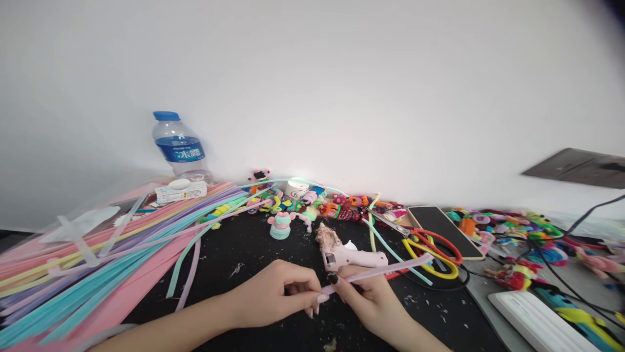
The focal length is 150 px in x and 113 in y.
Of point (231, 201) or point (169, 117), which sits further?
point (231, 201)

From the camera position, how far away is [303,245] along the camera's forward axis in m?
0.296

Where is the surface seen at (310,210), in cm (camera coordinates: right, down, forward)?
(-0.4, 10.1, 34.3)

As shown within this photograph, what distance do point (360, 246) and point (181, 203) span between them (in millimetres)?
375

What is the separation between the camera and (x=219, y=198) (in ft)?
1.089

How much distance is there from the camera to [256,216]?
336mm

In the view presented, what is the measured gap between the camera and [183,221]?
27.7 cm

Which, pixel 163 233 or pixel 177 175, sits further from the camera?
pixel 177 175

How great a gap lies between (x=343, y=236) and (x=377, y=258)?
3.06 inches

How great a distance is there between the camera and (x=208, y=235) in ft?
0.938

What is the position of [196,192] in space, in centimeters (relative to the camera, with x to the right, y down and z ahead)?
(-24.0, 4.4, 31.9)

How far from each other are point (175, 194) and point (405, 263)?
1.363 ft

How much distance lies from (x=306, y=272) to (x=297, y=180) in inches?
8.86

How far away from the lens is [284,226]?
0.280m

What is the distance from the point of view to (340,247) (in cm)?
27.7

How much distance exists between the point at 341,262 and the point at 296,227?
119mm

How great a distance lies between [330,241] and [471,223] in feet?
1.235

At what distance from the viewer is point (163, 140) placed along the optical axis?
0.269 m

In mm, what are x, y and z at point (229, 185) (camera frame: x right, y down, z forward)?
(-199, 27, 368)

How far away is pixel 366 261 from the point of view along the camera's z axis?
265mm

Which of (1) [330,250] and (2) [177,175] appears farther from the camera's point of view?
(2) [177,175]
